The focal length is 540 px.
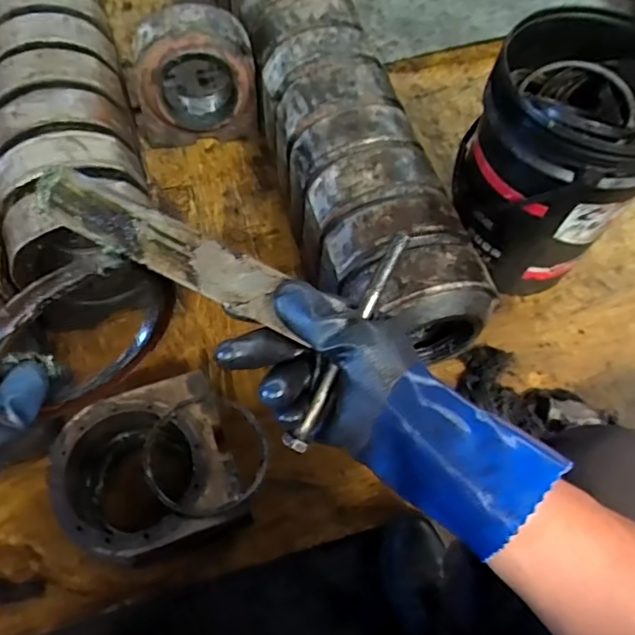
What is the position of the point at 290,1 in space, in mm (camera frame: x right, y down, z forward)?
(-52, -592, 1084)

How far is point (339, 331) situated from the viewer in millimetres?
323

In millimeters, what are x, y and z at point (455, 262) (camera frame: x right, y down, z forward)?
(201, -77, 796)

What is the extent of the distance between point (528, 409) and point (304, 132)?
0.62 metres

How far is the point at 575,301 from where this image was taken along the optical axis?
111.8cm

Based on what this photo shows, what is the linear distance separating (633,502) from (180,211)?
0.99m

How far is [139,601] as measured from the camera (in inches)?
28.99

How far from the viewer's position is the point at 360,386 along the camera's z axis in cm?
31.5

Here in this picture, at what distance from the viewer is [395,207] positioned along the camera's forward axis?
0.84 m

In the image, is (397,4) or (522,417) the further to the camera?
(397,4)

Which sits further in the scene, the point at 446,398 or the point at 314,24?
the point at 314,24

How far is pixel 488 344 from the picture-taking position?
102.4 cm

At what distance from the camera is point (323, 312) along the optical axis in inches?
13.04

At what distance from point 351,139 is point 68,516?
695 mm

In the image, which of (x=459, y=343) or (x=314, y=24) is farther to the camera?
(x=314, y=24)

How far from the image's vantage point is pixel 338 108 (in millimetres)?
939

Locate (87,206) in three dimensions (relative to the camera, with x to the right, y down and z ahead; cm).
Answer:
(-15.4, -7.3, 37.0)

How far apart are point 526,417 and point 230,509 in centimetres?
53.5

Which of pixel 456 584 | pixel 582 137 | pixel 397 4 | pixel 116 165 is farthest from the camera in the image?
pixel 397 4

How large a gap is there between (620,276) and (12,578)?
49.77 inches

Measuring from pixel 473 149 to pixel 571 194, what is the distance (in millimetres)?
200

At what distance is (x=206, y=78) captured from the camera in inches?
53.21

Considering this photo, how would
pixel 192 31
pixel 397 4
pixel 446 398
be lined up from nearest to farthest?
pixel 446 398 → pixel 192 31 → pixel 397 4
